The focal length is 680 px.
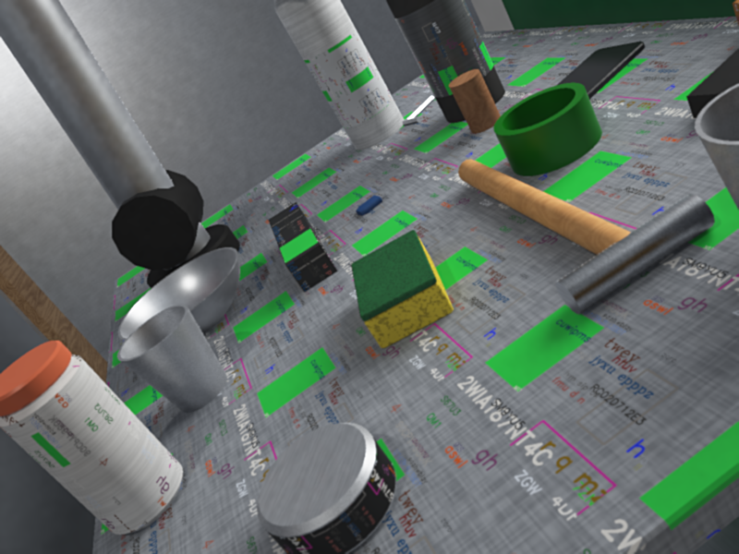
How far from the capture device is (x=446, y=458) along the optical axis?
0.417 m

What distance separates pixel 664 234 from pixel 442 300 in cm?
17.0

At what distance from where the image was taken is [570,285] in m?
0.451

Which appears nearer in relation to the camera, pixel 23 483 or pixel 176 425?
pixel 176 425

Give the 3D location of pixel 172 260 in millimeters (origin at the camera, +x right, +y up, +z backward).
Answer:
(-260, 21, -892)

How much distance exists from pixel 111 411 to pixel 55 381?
0.154 ft

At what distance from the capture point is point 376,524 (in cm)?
39.4

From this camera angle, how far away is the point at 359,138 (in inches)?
40.37

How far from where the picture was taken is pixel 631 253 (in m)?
0.451

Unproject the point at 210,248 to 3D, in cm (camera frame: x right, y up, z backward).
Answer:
(-21.3, 3.8, -90.3)

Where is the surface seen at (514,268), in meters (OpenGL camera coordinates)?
(0.118, 0.007, -0.552)

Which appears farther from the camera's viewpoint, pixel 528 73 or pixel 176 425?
pixel 528 73

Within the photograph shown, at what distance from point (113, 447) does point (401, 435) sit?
0.699 feet

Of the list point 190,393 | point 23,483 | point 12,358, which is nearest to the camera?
point 190,393

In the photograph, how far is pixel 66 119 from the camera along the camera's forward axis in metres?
0.823

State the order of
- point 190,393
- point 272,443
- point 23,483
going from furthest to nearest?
point 23,483 > point 190,393 > point 272,443

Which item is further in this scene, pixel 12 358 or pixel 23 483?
pixel 12 358

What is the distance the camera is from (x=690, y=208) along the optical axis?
1.488ft

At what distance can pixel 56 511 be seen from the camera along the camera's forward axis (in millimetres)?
856

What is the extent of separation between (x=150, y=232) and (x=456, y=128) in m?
0.423

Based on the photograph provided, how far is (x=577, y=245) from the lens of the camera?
0.532 metres

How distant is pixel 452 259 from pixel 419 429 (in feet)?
0.678

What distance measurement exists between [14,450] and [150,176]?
38.7 cm
